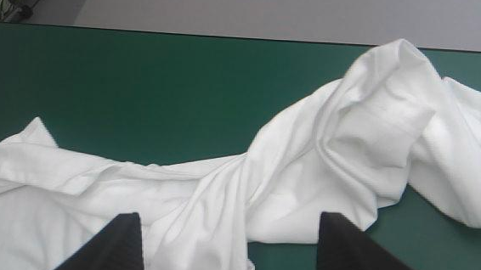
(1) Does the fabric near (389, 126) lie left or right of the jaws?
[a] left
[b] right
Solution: b
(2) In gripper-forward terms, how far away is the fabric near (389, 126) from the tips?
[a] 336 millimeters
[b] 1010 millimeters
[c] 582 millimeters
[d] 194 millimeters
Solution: d
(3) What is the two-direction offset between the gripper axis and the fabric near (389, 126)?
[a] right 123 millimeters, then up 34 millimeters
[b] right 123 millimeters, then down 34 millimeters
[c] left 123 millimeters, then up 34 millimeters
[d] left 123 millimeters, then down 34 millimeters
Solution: b
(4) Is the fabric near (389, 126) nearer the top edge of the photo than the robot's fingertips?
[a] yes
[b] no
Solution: a
